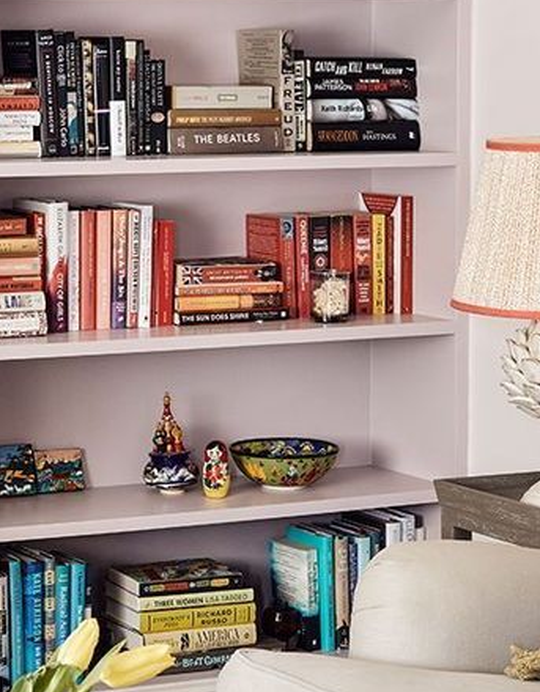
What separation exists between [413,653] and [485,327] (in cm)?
142

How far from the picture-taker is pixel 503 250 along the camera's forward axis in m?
3.57

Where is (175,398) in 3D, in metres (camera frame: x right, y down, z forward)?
(-0.21, 0.12, 4.52)

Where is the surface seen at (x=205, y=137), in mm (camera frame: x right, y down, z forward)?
(-132, -426, 4211)

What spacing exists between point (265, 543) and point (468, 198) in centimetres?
90

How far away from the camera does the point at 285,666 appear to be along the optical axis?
300 centimetres

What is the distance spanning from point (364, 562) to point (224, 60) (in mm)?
1124

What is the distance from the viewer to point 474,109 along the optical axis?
14.3 feet

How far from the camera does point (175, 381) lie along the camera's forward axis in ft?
14.8

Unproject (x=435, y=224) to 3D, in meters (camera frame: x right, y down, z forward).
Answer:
(0.36, -0.26, 4.48)

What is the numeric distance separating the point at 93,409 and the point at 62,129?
66cm

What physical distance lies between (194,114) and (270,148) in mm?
188

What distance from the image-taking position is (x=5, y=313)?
4072mm

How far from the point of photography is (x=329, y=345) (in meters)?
4.69

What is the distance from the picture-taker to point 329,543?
14.3 feet

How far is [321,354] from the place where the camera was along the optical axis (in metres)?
4.67

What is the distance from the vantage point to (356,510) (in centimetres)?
448

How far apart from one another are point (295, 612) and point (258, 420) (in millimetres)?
451
